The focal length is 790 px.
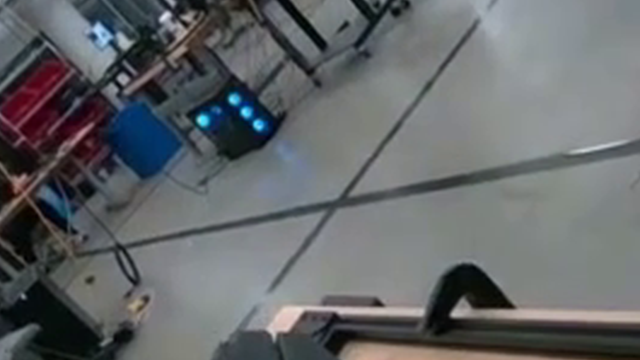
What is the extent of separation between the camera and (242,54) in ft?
19.182

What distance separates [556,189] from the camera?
2596 millimetres

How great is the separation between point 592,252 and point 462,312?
1.630 m

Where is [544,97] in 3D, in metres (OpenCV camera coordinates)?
(0.830, -0.304, 3.151)

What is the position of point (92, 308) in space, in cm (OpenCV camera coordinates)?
(-146.7, 82.5, 488.0)

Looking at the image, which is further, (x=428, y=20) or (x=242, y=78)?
(x=242, y=78)

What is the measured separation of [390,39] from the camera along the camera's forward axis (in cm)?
521.6

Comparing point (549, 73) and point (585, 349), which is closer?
point (585, 349)

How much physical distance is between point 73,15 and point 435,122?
286.4 cm

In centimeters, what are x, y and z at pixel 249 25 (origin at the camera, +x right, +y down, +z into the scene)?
(-53.2, -112.4, 580.6)

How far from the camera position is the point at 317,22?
595.0cm

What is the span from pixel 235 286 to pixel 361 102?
1430 millimetres

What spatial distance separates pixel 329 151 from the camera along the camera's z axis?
432.6 cm

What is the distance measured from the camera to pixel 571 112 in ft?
9.592

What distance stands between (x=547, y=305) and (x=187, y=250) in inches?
111.61

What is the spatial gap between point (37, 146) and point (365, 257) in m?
3.014

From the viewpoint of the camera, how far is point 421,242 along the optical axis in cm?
288.3

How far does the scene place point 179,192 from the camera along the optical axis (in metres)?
5.726

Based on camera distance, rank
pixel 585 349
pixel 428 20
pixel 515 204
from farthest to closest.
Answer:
1. pixel 428 20
2. pixel 515 204
3. pixel 585 349

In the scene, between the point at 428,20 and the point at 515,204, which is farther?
the point at 428,20

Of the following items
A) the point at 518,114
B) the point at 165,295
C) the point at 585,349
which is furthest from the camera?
the point at 165,295

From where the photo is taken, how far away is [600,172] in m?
2.511

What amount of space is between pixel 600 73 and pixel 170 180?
3760 millimetres
